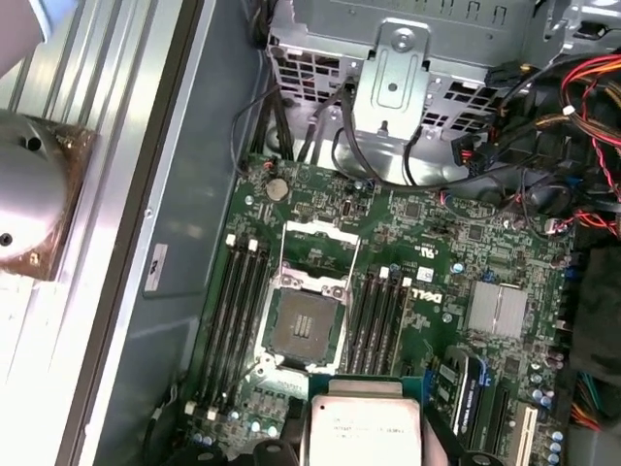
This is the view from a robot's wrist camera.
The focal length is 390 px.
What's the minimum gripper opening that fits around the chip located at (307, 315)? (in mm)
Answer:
48
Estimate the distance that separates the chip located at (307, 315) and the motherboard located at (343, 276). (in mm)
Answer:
47
